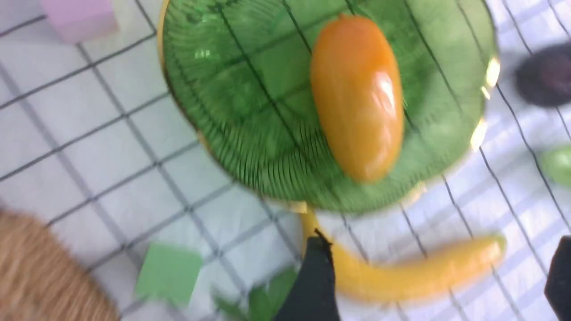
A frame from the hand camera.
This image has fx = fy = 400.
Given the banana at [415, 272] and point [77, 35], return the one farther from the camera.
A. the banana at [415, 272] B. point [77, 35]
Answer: A.
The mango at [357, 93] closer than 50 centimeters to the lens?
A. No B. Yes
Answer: B.
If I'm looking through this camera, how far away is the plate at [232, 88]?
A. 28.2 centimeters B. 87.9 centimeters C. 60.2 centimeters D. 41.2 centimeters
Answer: A.
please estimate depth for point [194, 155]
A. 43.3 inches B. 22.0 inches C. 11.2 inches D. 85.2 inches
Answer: C.
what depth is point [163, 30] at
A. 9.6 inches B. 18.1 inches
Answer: A.
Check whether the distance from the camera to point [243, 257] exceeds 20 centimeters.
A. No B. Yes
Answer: B.
